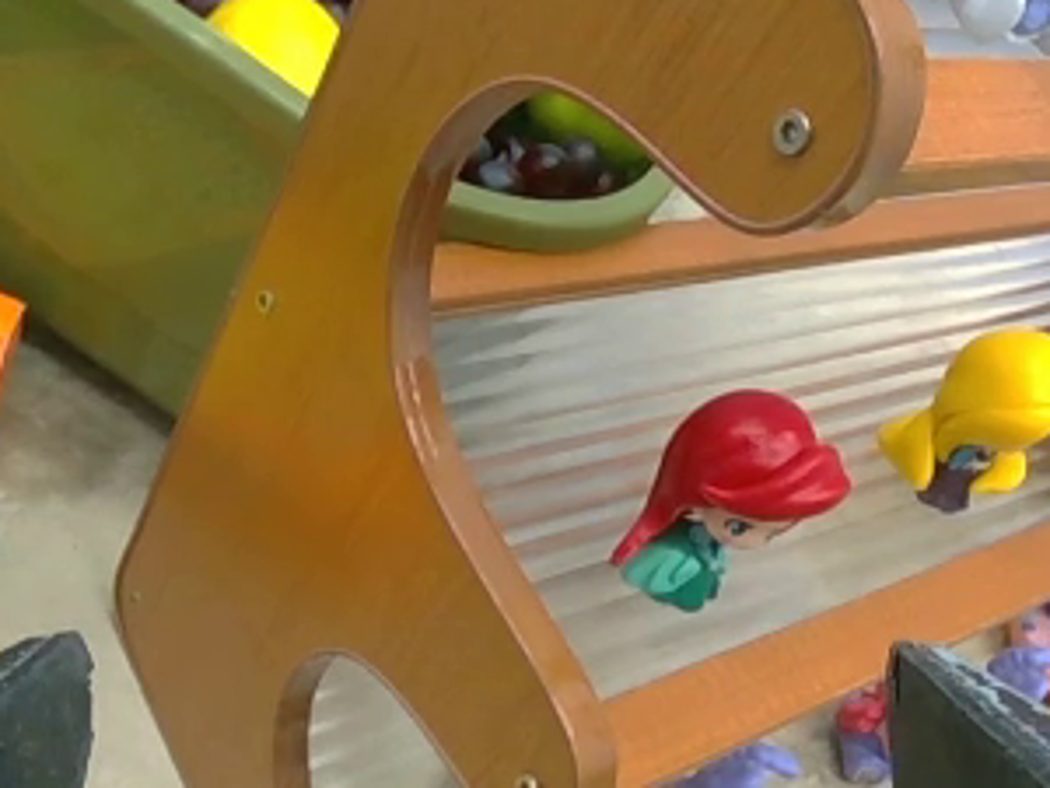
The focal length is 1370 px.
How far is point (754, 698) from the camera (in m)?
0.301
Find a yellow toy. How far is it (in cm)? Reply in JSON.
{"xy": [1013, 386], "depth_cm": 34.5}
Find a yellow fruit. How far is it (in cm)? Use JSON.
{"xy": [274, 19], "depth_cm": 43.6}
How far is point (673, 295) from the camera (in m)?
0.411
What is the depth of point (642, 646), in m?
0.313
